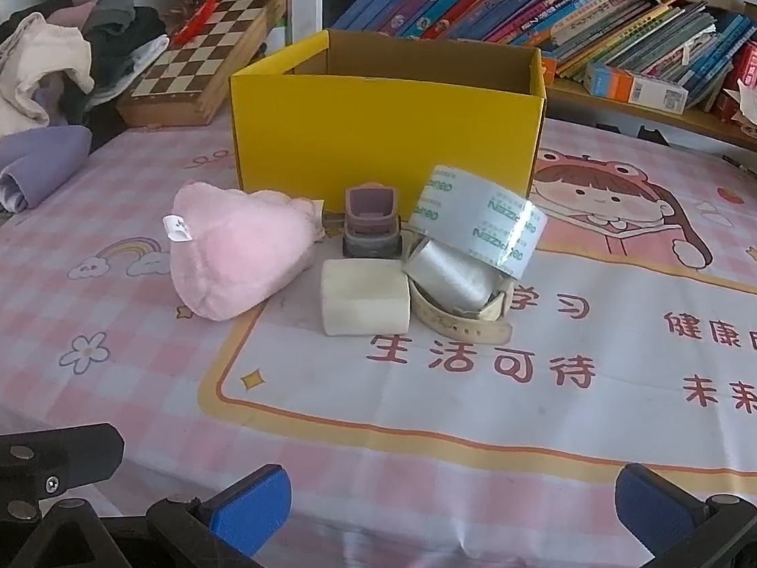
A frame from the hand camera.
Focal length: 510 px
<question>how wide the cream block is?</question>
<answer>That'd be about 5.2 cm.</answer>
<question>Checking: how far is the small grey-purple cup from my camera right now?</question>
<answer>Estimated at 33.2 cm.</answer>
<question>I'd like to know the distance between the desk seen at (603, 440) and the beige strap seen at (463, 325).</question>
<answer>My estimate is 10.4 cm.</answer>
